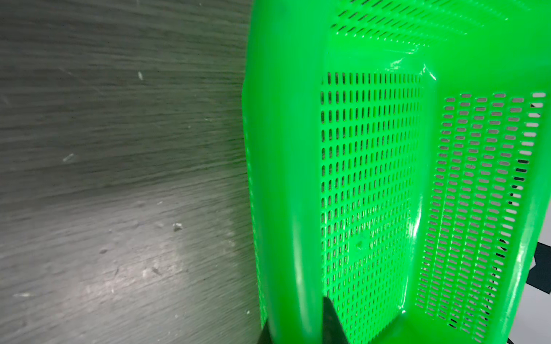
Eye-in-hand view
From the look of it, the spot at x=200, y=30 is 12cm from the camera.
The depth of the spot at x=48, y=245 is 11cm.
Of the two, the spot at x=162, y=336 and the spot at x=129, y=106, the one nearest the camera is the spot at x=129, y=106.
The distance from the spot at x=373, y=307 to the spot at x=88, y=59 is 29cm.
The extra depth of the spot at x=373, y=307 over the spot at x=88, y=59 is 14cm.
Going straight from the spot at x=73, y=74 to the spot at x=162, y=336 covers 13cm.
